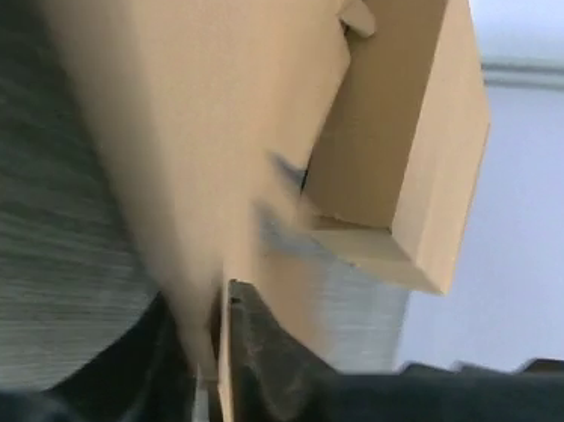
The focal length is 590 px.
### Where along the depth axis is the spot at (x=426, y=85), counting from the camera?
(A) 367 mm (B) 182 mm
(A) 367 mm

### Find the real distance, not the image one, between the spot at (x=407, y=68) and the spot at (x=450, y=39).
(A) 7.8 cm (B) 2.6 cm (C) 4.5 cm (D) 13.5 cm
(C) 4.5 cm

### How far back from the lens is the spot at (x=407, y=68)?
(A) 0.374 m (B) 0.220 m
(A) 0.374 m

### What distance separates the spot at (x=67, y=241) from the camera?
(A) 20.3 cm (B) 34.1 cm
(A) 20.3 cm

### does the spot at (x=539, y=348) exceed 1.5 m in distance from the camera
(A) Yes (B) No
(B) No

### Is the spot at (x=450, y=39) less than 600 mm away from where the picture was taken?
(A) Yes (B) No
(A) Yes

